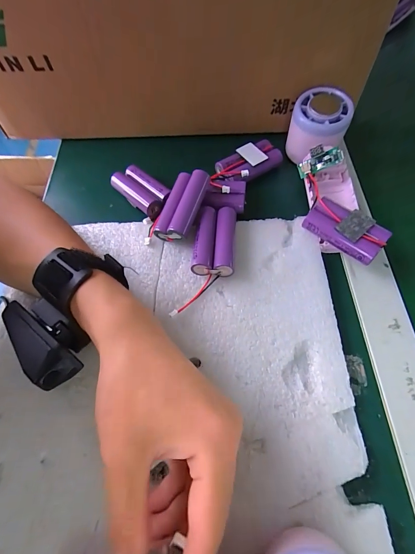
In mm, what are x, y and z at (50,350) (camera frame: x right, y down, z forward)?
(-99, 46, 182)

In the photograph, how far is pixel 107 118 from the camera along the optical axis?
297 millimetres

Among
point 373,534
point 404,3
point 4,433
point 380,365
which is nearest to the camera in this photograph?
point 373,534

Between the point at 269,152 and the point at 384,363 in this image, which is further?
the point at 269,152

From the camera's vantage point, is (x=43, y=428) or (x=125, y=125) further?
(x=125, y=125)

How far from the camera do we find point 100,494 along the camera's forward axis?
0.182 meters

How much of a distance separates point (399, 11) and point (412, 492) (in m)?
0.681

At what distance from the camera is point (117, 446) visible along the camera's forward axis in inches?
5.54

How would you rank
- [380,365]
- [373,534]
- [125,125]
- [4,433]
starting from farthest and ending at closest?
[125,125] > [380,365] > [4,433] > [373,534]

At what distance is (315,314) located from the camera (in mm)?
239

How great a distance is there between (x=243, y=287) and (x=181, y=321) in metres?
0.061

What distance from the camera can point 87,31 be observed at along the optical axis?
18.8cm

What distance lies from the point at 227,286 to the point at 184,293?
3.7 cm

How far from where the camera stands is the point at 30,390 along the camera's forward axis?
21.0cm

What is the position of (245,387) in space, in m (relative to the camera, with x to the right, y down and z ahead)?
(0.028, 0.081, 0.215)

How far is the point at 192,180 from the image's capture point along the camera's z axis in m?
0.271

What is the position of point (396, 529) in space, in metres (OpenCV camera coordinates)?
(0.117, 0.157, 0.180)

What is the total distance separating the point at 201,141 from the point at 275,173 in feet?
0.339

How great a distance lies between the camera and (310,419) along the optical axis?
201 mm

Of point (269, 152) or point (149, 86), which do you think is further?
point (269, 152)

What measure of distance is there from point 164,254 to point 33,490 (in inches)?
7.67

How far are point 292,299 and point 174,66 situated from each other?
7.20 inches

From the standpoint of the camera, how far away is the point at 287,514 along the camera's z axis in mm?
174
